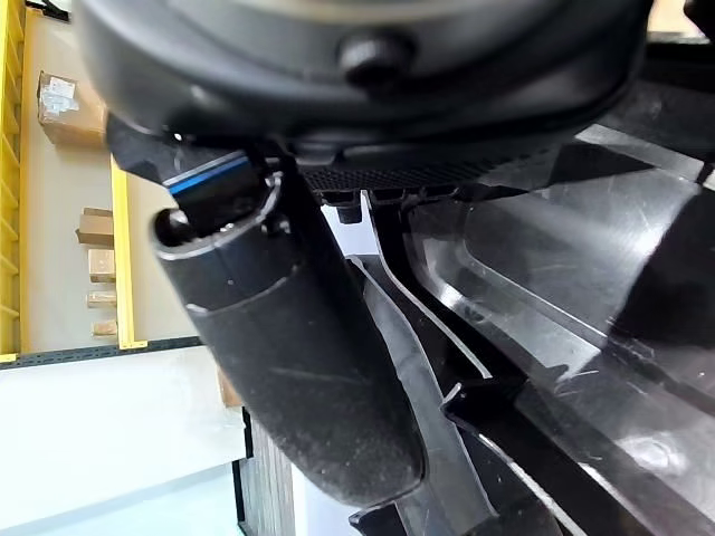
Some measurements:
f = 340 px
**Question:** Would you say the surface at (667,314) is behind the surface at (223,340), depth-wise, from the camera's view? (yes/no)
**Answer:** Yes.

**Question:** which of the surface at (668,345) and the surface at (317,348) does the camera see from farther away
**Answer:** The surface at (668,345).

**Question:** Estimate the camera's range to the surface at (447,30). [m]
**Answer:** ~0.042 m.

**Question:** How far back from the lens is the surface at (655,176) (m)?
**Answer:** ~0.110 m.

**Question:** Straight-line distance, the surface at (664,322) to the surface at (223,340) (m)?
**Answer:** ~0.134 m.

